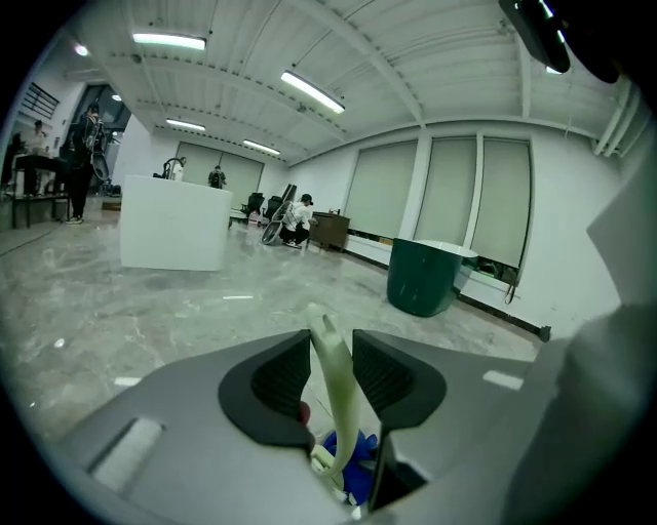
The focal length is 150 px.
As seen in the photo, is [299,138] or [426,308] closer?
[426,308]

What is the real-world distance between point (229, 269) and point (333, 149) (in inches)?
165.16

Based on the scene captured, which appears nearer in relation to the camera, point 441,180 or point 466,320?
point 466,320

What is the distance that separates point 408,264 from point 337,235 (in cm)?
215.3

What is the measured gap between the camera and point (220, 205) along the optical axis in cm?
83.5

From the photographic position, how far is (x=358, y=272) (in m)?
1.906

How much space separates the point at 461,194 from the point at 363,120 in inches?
91.69

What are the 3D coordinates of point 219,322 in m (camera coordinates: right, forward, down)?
(-0.457, 0.526, 0.267)

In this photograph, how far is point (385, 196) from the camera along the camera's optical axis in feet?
8.960

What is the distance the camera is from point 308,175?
454.2cm

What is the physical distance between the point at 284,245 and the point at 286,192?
3.249 metres

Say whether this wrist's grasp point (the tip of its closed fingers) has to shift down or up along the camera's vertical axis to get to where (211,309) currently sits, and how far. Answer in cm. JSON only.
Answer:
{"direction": "down", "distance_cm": 18.2}

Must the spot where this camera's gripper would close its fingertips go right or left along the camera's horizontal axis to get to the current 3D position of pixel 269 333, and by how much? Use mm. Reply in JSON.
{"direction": "left", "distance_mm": 256}

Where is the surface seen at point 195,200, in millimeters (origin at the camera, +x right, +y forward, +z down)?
(-819, 730, -347)

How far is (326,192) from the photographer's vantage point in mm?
3823

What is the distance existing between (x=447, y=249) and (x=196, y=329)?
7.501 feet

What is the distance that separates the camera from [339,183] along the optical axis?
352.2 cm

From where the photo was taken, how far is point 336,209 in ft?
11.634

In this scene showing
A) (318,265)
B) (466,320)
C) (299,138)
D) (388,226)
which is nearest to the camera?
(466,320)

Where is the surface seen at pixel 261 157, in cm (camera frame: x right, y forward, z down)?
(-255.1, 482.1, -369.2)

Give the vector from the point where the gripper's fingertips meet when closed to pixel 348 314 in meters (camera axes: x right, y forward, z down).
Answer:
(0.096, 0.758, 0.279)

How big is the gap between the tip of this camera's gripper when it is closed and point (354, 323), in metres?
0.744

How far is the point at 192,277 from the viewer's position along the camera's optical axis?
2.485 ft

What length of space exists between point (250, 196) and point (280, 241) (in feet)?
9.640

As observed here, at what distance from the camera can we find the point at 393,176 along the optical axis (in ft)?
8.560

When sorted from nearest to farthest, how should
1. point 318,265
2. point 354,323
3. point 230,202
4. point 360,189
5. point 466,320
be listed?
point 354,323 < point 230,202 < point 466,320 < point 318,265 < point 360,189
